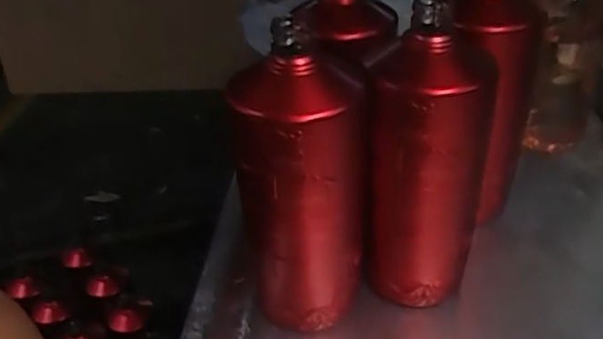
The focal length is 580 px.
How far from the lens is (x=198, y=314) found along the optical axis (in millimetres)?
427

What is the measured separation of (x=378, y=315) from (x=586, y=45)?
355 mm

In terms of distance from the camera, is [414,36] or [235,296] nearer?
[414,36]

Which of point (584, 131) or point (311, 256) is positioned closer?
point (311, 256)

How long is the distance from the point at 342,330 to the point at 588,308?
0.583ft

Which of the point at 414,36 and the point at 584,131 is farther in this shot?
the point at 584,131

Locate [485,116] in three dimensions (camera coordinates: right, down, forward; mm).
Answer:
(109, -32, 346)

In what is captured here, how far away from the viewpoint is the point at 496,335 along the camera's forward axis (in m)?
0.403

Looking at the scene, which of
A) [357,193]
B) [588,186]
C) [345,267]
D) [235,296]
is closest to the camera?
[357,193]

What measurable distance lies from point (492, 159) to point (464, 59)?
11.5cm

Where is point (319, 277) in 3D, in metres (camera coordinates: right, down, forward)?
(0.012, 0.071, 0.382)

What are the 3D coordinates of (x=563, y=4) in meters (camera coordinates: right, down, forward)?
(0.248, -0.157, 0.552)

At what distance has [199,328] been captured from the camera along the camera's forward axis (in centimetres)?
41.6

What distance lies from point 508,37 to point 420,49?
10.6 centimetres

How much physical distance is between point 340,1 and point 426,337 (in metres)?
0.252

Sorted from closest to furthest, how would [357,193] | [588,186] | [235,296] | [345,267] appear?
[357,193], [345,267], [235,296], [588,186]

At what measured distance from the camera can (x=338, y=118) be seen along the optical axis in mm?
315

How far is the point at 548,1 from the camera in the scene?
0.559 m

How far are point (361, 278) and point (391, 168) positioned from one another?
10.3 cm

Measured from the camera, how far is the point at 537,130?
65.2cm

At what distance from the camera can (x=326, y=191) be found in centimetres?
33.2

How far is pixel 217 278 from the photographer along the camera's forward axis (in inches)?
17.94

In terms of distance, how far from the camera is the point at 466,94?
0.330 metres
